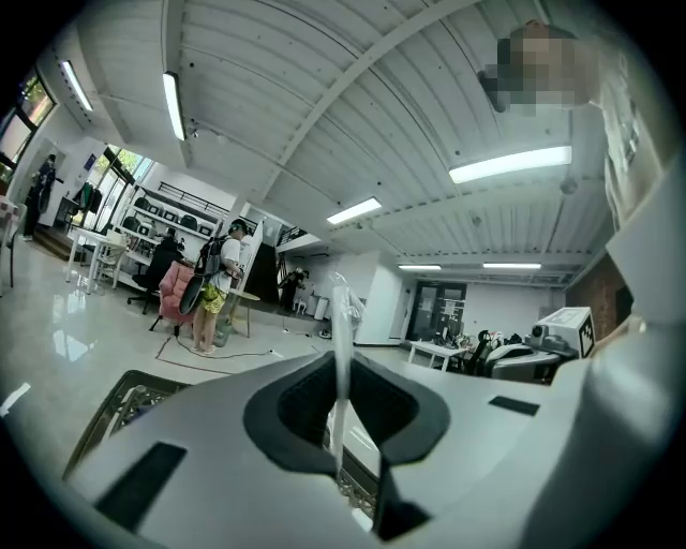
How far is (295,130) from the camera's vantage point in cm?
157.3

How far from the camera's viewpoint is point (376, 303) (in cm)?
446.6

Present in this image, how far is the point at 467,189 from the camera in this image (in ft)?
5.597

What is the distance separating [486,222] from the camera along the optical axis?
2.117 m

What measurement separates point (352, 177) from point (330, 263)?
3.452 m

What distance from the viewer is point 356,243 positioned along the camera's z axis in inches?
178.96

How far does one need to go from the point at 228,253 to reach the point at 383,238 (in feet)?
10.598

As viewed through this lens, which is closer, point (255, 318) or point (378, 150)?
point (378, 150)

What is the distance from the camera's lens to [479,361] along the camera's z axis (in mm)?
1641

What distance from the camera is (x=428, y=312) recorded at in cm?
513.5

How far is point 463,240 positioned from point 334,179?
278.4 cm

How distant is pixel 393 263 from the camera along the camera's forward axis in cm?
482.4

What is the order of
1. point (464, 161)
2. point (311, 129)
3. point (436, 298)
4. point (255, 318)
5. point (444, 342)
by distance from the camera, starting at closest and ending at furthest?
1. point (464, 161)
2. point (311, 129)
3. point (444, 342)
4. point (255, 318)
5. point (436, 298)

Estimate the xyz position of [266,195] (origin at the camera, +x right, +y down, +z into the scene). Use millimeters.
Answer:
(-1644, -1676, 3062)

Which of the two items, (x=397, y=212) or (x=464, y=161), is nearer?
(x=464, y=161)

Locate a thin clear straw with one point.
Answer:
(341,317)

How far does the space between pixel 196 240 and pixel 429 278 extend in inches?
254.02

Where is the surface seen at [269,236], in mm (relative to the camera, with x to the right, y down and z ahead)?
(-2442, -1249, 5000)
